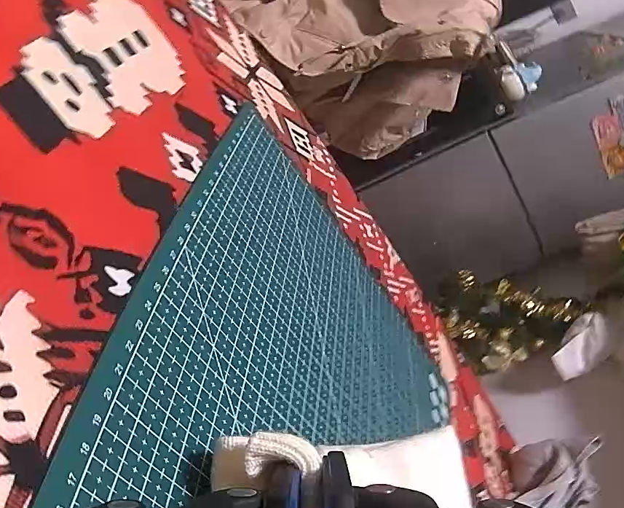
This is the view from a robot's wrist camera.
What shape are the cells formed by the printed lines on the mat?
Small squares
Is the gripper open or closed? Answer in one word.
Closed
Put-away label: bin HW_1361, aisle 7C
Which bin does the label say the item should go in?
The label says it should go in bin HW_1361.
So how far away from us is the dark green gridded cutting mat at (257, 297) in this picture, in meters?
Approx. 0.248m
Which is closest to the camera between the spot at (357, 12) and the surface at (485, 367)?
The spot at (357, 12)
closer one? the surface at (357, 340) / the surface at (298, 382)
The surface at (298, 382)
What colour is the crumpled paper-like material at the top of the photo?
The crumpled material is brown.
